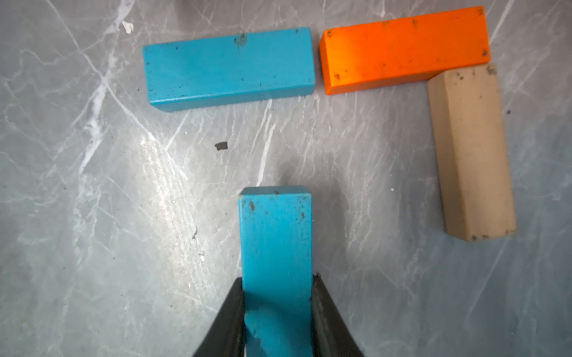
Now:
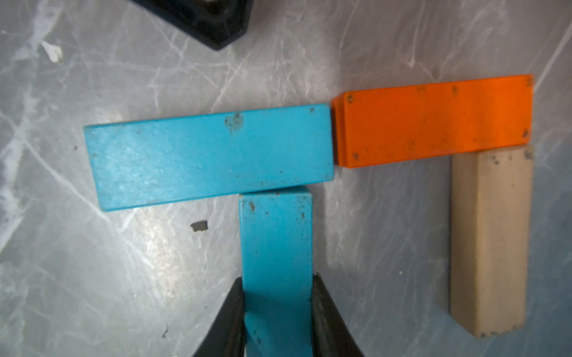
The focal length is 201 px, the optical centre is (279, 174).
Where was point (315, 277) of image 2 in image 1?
on the gripper
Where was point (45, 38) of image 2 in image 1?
[124, 19]
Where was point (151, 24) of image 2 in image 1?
[189, 4]
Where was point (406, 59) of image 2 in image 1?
[377, 11]
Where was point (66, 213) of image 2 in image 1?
[130, 136]
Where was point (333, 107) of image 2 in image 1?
[319, 44]
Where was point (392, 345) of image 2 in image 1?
[392, 260]
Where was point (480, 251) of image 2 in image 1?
[458, 156]
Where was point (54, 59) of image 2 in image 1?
[129, 31]
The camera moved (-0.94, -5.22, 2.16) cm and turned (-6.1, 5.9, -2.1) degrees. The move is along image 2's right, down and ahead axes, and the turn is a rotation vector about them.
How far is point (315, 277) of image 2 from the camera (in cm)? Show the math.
Match in image 1: it moves with the camera, so can't triangulate
Estimated depth ≈ 8.9 cm
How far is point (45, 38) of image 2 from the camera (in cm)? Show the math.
Match in image 1: (124, 19)
Lens distortion: small, but non-square pixels can throw off triangulation
Estimated depth ≈ 7.7 cm
